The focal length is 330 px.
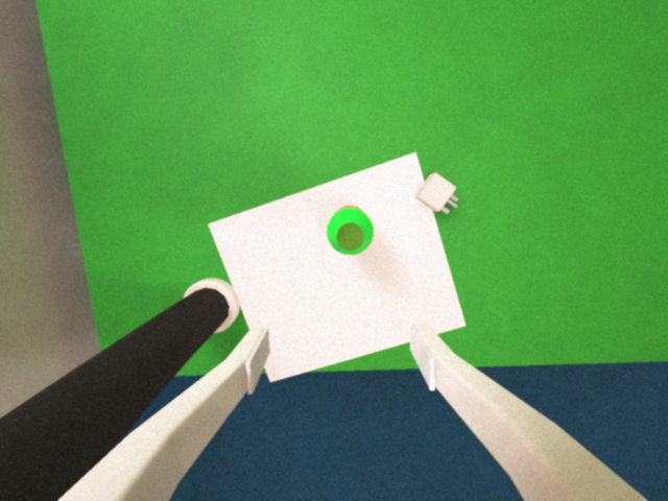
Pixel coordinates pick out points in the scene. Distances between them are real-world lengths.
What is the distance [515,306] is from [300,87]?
48.2 cm

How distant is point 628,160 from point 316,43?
49.3 centimetres

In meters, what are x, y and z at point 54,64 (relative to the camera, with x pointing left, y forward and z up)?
(0.428, 0.507, 0.285)

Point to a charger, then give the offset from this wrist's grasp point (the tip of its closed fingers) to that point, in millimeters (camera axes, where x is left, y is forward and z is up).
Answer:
[436,193], offset (-146, 326, 122)

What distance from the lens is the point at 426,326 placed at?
5.79 inches

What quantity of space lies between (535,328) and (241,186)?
20.82 inches

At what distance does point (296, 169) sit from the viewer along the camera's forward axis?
517mm

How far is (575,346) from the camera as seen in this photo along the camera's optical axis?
0.543 meters

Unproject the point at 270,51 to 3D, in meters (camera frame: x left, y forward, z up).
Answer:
(0.093, 0.490, 0.294)

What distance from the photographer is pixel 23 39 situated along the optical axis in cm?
53.4

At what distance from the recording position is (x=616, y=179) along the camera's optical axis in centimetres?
49.7

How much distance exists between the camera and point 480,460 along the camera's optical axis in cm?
159.9

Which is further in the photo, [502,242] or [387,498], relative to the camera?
[387,498]

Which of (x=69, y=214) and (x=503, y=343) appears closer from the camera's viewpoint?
(x=503, y=343)

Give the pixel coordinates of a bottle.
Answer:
[350, 231]

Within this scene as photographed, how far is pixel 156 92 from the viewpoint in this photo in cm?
50.7

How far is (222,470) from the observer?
167.5 centimetres

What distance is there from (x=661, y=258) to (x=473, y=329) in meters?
0.303

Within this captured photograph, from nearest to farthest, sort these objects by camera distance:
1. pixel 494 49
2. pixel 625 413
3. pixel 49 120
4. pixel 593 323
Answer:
pixel 494 49, pixel 593 323, pixel 49 120, pixel 625 413
